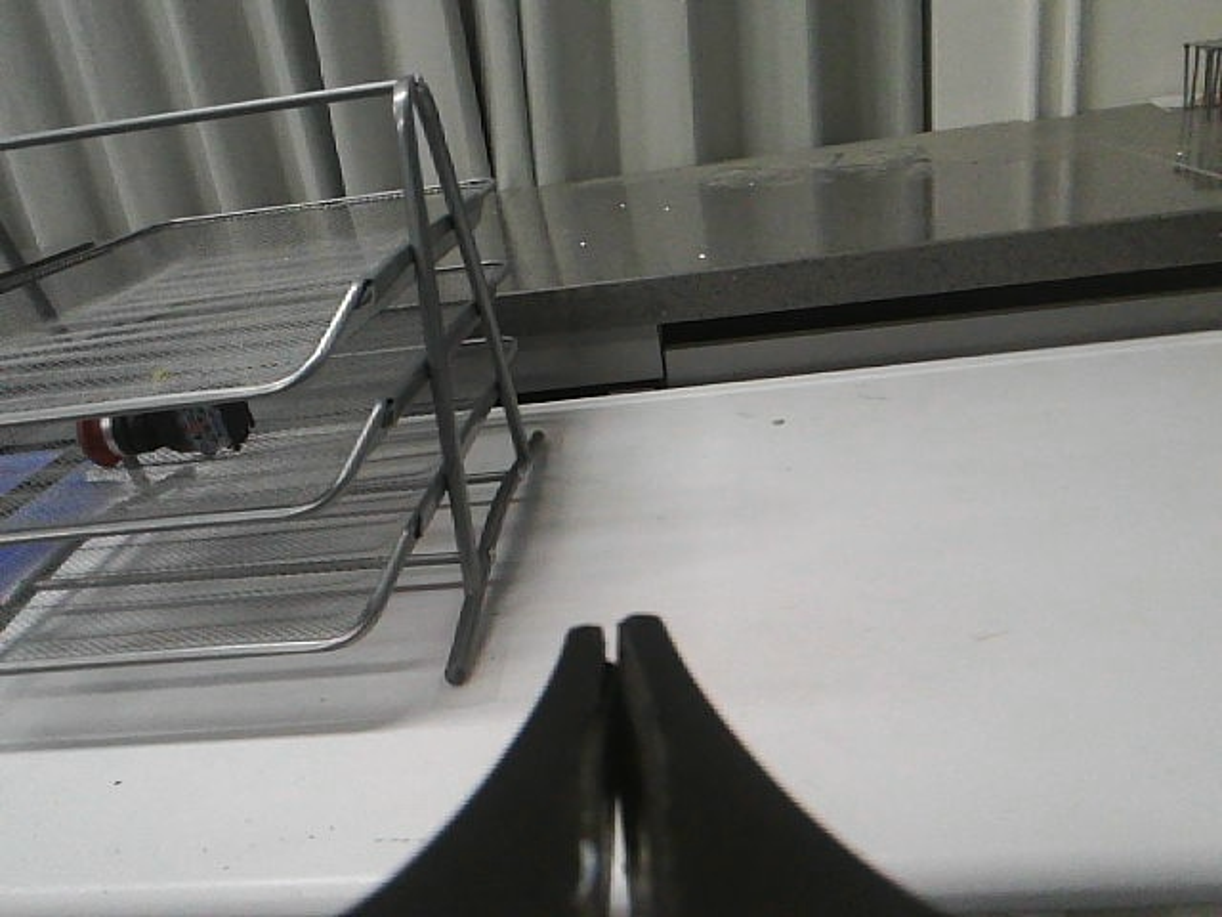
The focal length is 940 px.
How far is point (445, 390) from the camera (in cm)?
47.5
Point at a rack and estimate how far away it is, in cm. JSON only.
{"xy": [289, 384], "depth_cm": 38.3}
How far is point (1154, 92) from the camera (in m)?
1.170
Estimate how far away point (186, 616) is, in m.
0.531
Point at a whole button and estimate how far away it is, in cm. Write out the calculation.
Position in the image: (168, 432)
Endpoints: (81, 446), (254, 425)
Size in the image = √((254 − 81)² + (446 − 425)²) = 174 px
Real size ≈ 8.6 cm
Distance from the camera = focal length × real size / size in the image = 940 × 8.6 / 174 = 46.5 cm
